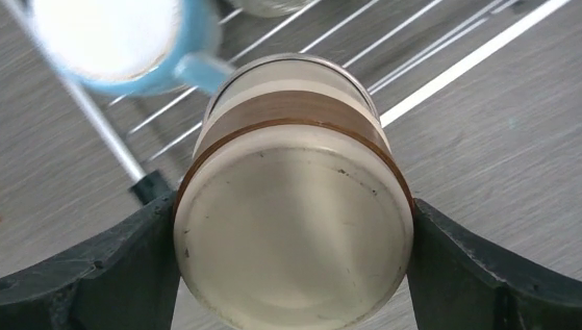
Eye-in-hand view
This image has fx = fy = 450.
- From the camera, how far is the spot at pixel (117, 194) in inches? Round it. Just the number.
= 15
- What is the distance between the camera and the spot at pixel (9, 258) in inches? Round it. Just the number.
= 15
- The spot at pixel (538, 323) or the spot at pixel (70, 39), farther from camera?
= spot at pixel (70, 39)
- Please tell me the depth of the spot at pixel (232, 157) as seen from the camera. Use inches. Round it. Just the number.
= 4
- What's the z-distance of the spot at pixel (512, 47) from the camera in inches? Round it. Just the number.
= 13
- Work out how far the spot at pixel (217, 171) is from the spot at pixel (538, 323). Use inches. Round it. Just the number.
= 3
